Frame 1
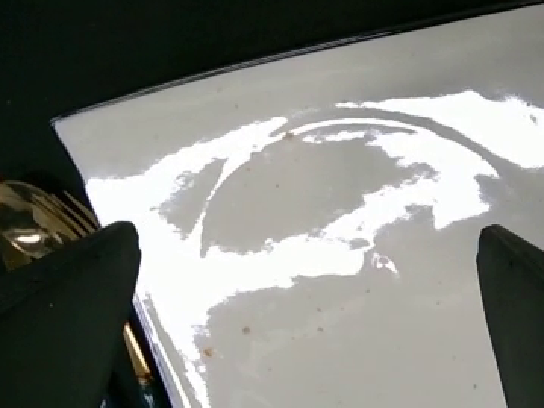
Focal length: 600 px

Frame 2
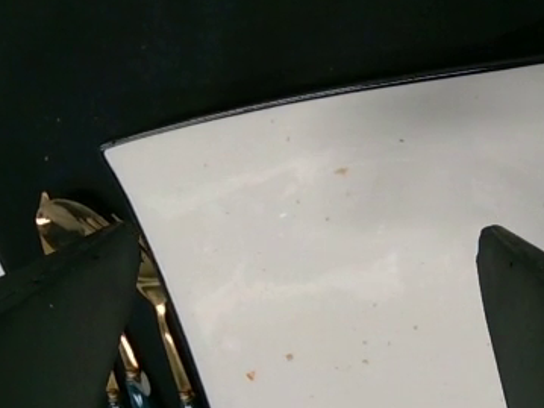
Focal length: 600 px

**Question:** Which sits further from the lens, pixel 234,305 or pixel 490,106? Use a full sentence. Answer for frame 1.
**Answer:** Comparing how far pixel 490,106 and pixel 234,305 are from the camera, the farther is pixel 234,305.

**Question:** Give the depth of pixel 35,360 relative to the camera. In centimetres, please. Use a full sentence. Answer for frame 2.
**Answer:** From the lens, pixel 35,360 is about 10.5 cm away.

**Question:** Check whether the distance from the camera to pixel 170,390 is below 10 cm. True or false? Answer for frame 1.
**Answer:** False

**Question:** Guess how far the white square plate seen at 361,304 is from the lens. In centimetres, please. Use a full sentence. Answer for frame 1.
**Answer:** The distance from the camera to the white square plate seen at 361,304 is 25.5 cm.

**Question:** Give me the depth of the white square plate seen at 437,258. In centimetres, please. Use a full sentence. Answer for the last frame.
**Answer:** In camera coordinates, the white square plate seen at 437,258 has a depth of 22.8 cm.

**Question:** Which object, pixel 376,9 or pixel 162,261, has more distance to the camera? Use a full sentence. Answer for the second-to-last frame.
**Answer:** Of pixel 376,9 and pixel 162,261, the one farther from the camera is pixel 162,261.

